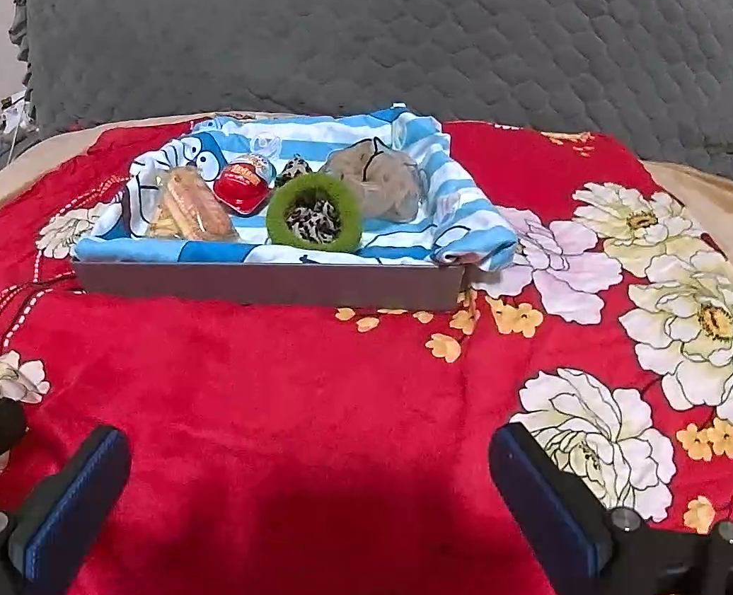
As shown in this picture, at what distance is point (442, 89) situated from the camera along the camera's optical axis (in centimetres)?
63.2

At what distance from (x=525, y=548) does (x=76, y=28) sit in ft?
3.17

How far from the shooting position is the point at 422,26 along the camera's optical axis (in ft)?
1.90

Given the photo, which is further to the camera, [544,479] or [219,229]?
[219,229]

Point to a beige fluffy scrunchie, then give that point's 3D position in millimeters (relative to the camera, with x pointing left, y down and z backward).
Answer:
(379, 177), at (-12, -98, -347)

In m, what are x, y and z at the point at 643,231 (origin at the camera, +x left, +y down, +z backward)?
(-0.268, -0.062, -0.352)

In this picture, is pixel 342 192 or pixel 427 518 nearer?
pixel 427 518

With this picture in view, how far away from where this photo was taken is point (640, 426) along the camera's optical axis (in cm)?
21.1

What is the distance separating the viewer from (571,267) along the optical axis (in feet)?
1.08

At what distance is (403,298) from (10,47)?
4.622 ft

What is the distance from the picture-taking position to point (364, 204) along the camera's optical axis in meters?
0.34

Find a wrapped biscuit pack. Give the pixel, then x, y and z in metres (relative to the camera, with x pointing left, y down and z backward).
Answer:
[189,213], at (0.140, -0.068, -0.323)

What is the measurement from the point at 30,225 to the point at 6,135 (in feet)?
2.35

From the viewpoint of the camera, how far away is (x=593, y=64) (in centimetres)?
57.5

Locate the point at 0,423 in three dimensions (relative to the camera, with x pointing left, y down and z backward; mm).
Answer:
(129, 46, -109)

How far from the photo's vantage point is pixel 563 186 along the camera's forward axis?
424 mm

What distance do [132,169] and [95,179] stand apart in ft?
0.33

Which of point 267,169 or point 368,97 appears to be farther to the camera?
point 368,97

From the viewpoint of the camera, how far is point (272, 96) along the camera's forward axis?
654 millimetres

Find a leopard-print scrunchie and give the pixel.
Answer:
[310, 226]

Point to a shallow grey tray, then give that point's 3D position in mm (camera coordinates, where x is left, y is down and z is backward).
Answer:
[266, 284], at (68, -9, -293)
